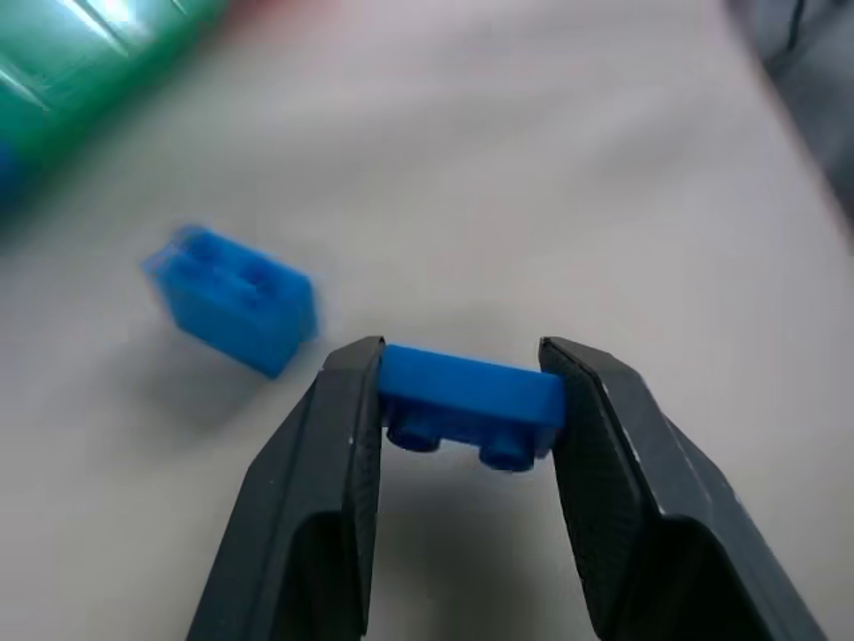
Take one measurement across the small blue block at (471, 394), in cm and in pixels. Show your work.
Physical span ≈ 1.5 cm
Edges: (463, 442), (478, 361)
Span in the image = √((478 − 463)² + (442 − 361)²) = 82 px
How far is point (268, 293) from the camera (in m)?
0.108
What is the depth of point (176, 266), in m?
0.113
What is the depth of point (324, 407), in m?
0.072
